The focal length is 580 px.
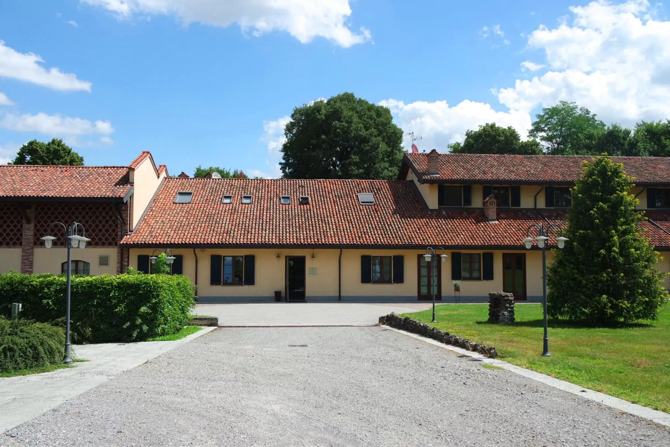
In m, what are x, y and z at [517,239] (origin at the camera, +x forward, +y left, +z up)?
(26.75, -8.47, -0.76)

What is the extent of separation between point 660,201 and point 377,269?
16392 mm

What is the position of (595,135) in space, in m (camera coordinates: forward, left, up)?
(49.75, -22.51, 7.64)

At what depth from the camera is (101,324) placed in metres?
13.9

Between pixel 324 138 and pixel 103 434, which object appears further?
pixel 324 138

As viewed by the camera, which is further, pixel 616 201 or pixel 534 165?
pixel 534 165

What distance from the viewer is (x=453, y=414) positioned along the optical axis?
6840 mm

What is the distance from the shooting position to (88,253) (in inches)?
999

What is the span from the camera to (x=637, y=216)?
16266mm

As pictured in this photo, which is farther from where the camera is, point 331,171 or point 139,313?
point 331,171

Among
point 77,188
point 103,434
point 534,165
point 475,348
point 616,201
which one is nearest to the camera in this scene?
point 103,434

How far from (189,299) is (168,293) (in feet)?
7.97

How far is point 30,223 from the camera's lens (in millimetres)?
25078

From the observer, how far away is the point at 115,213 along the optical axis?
25172 mm

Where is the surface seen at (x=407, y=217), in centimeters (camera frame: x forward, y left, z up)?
(2870, -361, 28)

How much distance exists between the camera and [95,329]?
45.8ft

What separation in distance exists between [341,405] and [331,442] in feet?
5.18

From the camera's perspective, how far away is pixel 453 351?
12.1m

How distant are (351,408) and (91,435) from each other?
2.94 meters

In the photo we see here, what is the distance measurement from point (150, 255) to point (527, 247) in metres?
18.0

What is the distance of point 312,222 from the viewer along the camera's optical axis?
27.7 m

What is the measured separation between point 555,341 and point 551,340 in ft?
0.28

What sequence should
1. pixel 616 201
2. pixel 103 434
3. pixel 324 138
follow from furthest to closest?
pixel 324 138, pixel 616 201, pixel 103 434
